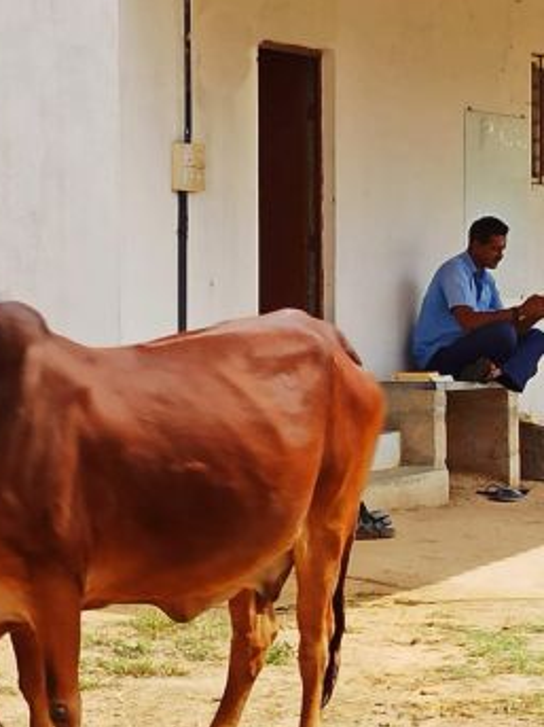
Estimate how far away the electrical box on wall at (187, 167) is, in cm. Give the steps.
Endpoints: (187, 142), (187, 193)
Actual span ≈ 25.3 cm
Span in the image = 193 - 142 = 51 px
Focal length ≈ 2330 px
Depth = focal length · actual span / span in the image = 2330 · 25.3 / 51 = 1155.9 cm
